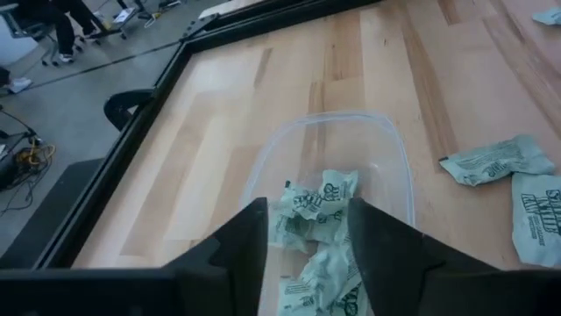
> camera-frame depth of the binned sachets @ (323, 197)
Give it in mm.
198 mm
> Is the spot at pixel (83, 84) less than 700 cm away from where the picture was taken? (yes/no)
yes
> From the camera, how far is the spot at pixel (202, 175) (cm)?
27.9 cm
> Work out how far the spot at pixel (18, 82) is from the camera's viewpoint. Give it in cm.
352.1 cm
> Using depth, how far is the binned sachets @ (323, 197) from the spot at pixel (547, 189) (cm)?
13.0 cm
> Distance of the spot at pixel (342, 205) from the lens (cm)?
19.2 cm
